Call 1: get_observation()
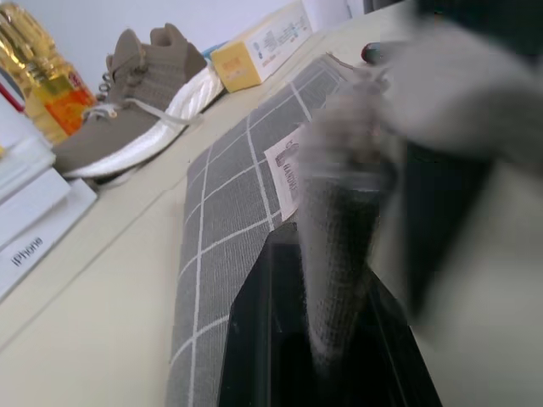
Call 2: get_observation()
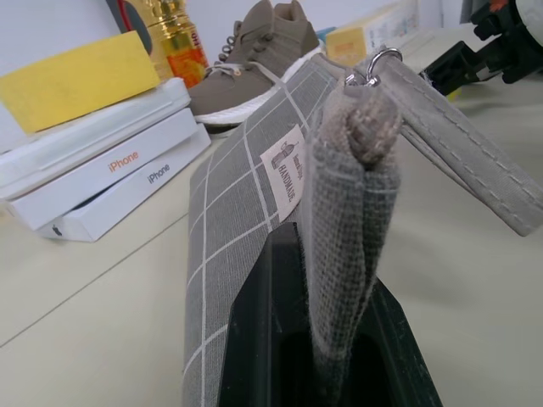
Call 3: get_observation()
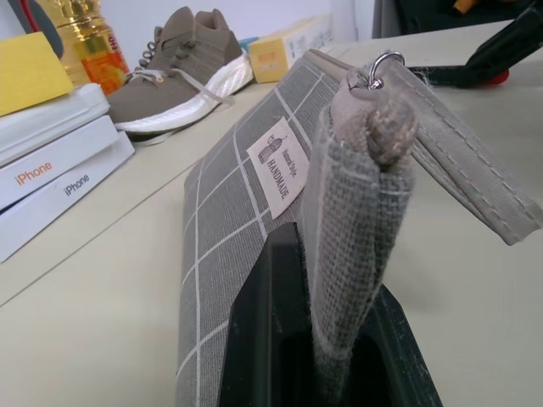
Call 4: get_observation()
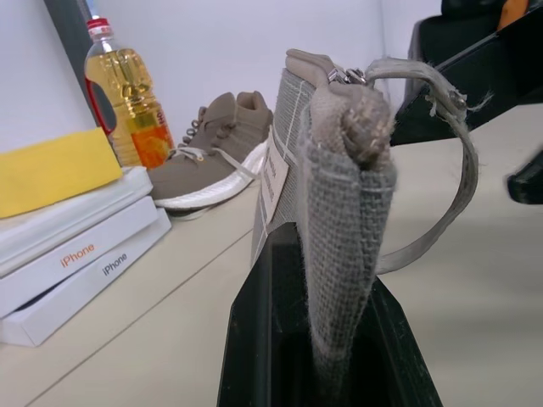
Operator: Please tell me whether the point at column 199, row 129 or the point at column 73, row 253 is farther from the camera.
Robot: The point at column 199, row 129 is deeper.
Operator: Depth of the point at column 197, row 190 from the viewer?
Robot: Roughly 396 mm from the viewpoint.
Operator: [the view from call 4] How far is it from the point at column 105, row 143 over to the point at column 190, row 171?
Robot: Approximately 115 mm.
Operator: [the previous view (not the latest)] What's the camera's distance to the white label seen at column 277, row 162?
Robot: Looks like 139 mm.
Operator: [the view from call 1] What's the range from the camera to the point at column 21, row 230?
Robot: 267 mm or so.
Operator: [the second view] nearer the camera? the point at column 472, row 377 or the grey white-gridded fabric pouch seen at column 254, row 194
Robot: The point at column 472, row 377, it seems.
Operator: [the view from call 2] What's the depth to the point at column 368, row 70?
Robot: The camera is 85 mm from the point at column 368, row 70.
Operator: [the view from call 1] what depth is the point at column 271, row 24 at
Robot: It's about 467 mm away.
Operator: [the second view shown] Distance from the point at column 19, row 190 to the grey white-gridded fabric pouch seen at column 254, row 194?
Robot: roughly 197 mm
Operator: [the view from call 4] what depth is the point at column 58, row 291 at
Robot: The point at column 58, row 291 sits about 263 mm away.
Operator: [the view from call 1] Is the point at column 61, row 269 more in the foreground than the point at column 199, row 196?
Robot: nope
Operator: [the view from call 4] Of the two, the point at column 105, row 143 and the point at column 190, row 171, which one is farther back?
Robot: The point at column 190, row 171, by depth.
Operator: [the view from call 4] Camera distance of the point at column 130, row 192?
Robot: Roughly 322 mm from the viewpoint.
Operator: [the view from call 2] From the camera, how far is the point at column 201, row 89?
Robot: 397 mm, roughly.
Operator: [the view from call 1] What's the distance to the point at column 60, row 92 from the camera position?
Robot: About 451 mm.
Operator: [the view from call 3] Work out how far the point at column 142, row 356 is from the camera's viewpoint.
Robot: I'd say 136 mm.
